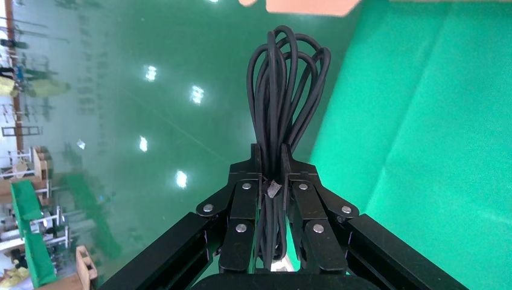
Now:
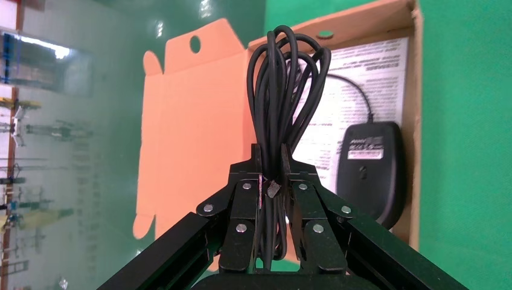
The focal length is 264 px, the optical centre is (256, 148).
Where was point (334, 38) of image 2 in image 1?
out of view
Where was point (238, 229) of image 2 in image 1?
on the gripper
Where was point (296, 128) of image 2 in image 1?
moved
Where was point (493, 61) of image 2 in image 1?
out of view
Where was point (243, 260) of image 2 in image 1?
on the gripper
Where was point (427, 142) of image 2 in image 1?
out of view
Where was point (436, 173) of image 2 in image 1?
out of view
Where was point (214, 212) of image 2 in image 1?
on the gripper
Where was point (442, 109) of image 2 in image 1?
out of view
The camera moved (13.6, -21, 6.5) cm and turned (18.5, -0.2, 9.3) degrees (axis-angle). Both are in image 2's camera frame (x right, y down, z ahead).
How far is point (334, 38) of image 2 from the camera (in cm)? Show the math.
In image 1: out of view, so can't triangulate
Depth ≈ 26.7 cm
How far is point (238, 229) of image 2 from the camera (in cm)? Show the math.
In image 1: it moves with the camera, so can't triangulate
Depth ≈ 9.4 cm
